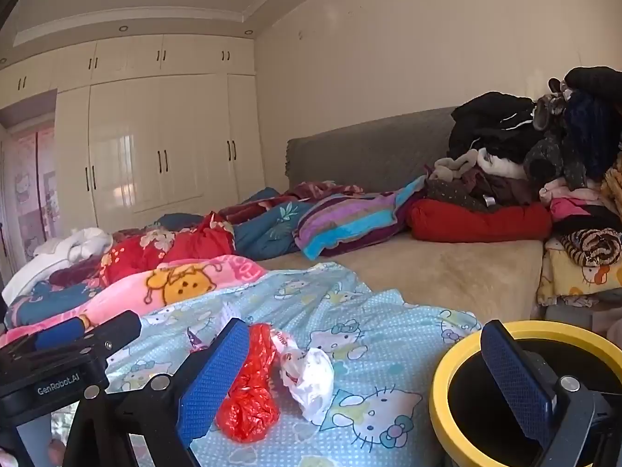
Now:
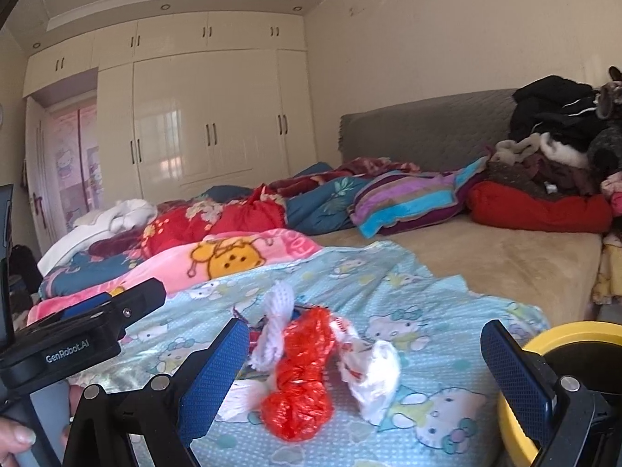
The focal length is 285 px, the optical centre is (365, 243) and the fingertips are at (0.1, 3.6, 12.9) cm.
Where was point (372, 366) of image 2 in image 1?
[307, 370]
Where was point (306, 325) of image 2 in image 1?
[250, 340]
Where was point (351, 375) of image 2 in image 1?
[290, 381]
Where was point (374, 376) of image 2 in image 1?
[309, 380]
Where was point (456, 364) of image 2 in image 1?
[391, 368]
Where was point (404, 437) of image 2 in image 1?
[344, 434]
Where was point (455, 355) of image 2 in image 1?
[389, 360]
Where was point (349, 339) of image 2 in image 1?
[289, 350]
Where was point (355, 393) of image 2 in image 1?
[295, 396]
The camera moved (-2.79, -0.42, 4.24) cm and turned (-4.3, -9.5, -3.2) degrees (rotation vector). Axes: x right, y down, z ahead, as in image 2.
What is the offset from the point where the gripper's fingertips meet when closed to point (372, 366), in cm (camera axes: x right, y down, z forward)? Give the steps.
Match in image 1: (307, 370)
Lens distortion: too large to triangulate
Depth by eye ≈ 25.1 cm
Right of the camera ≈ 0.7 cm
Down from the camera ≈ 11.5 cm
Offset = (right, down, depth) - fingertips = (0.7, 11.5, 25.1) - (0.1, 3.6, 12.9) = (0.6, 7.9, 12.2) cm
Would closing now pinch that exact spot? no
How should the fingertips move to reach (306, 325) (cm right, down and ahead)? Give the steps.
Match in image 1: (250, 340)
Lens distortion: too large to triangulate
Depth by eye ≈ 31.7 cm
Right of the camera ≈ -6.9 cm
Down from the camera ≈ 9.5 cm
Offset = (right, down, depth) - fingertips = (-6.9, 9.5, 31.7) - (0.1, 3.6, 12.9) = (-7.0, 5.9, 18.8) cm
Would closing now pinch that exact spot? no
